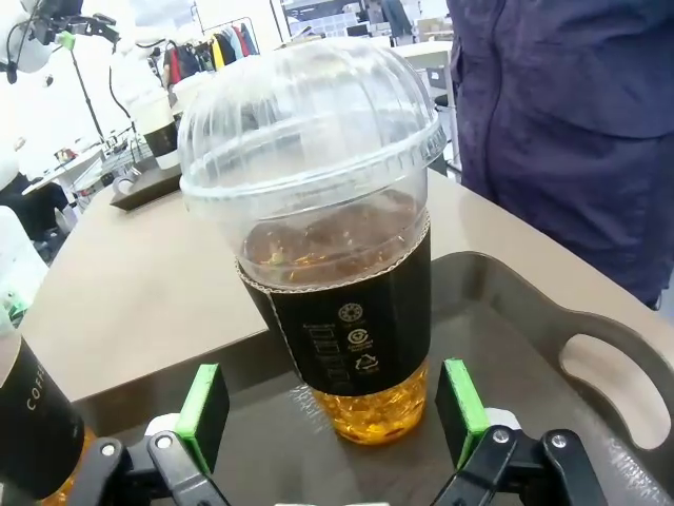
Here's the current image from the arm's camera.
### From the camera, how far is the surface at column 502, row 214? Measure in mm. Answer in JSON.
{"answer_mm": 343}

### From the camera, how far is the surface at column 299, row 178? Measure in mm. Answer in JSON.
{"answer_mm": 84}

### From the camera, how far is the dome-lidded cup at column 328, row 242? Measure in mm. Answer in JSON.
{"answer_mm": 98}

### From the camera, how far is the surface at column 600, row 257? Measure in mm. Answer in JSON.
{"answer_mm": 364}

